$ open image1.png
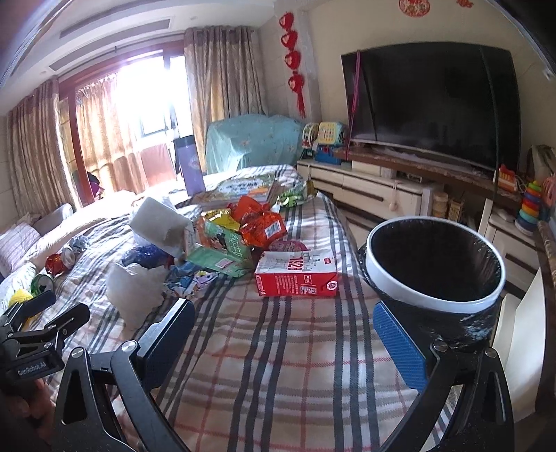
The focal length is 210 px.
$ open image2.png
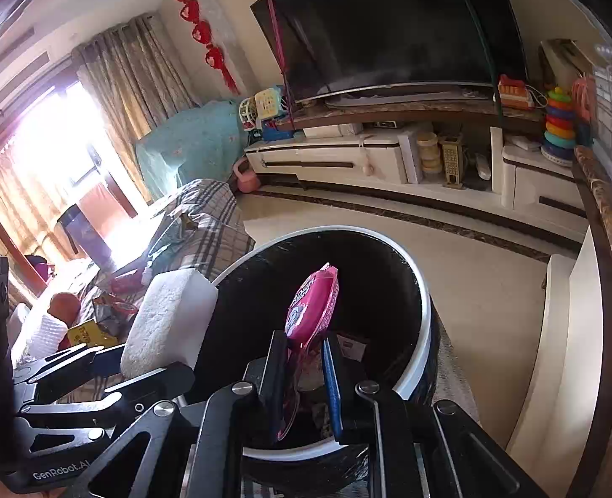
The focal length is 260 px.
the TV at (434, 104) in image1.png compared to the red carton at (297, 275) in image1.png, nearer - the red carton
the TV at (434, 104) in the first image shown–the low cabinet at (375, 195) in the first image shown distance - 27.0in
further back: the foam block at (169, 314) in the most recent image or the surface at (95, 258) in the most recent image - the surface at (95, 258) in the most recent image
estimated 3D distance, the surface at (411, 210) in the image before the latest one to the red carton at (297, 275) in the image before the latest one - 42.3in
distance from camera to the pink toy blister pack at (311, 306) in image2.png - 4.7in
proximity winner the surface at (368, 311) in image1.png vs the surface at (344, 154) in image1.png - the surface at (368, 311) in image1.png
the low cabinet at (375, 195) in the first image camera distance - 47.1in
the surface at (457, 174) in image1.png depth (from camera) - 30.1in
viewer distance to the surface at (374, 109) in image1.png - 45.4in
